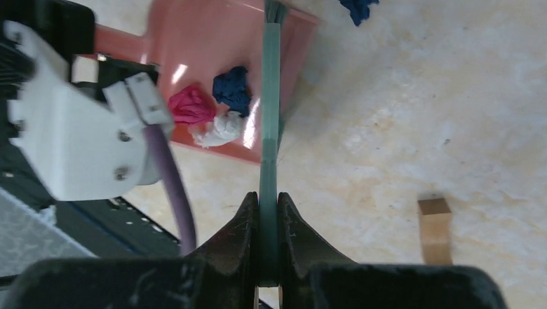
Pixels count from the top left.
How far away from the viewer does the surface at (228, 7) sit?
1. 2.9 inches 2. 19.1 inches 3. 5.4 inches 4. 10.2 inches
4. 10.2 inches
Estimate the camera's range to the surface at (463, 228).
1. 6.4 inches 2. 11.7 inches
2. 11.7 inches
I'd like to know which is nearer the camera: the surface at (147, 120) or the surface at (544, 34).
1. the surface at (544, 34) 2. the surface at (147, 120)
2. the surface at (147, 120)
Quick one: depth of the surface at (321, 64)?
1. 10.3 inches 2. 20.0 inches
1. 10.3 inches
